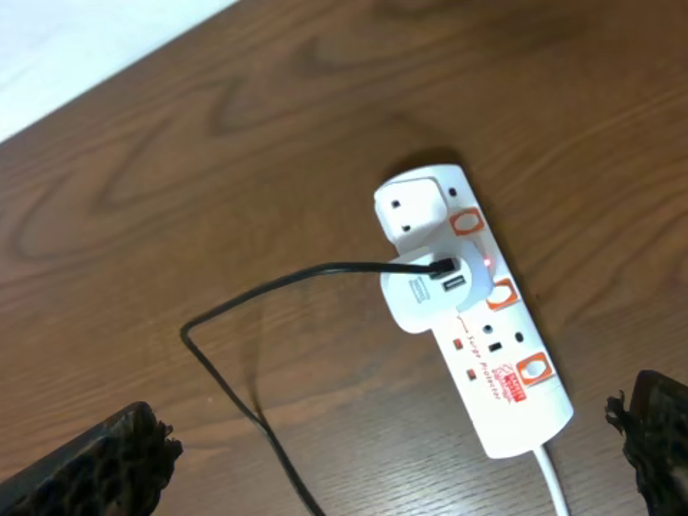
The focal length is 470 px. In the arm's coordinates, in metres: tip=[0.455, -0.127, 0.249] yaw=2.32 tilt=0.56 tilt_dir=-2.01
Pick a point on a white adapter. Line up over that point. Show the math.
White adapter: at (475, 314)
Going straight down, the gripper lands at: (454, 335)
Gap right in the image ≈ 0.014 m
Gap up in the image ≈ 0.015 m
Image right, in the arm's axes = (cos(yaw), sin(yaw)) = (cos(2.32), sin(2.32)) = (-0.681, 0.732)
Image up, in the arm's axes = (-sin(yaw), cos(yaw)) = (-0.732, -0.681)
Move = gap right * image right + gap up * image up = 0.014 * (-0.681, 0.732) + 0.015 * (-0.732, -0.681) = (-0.021, 0.000) m
New position = tip + move = (0.455, -0.127) + (-0.021, 0.000) = (0.434, -0.127) m
Distance to move = sqrt((-0.021)^2 + 0.000^2) = 0.021 m
Lined up before the move (within 0.02 m)? 0.021 >= 0.02, so no
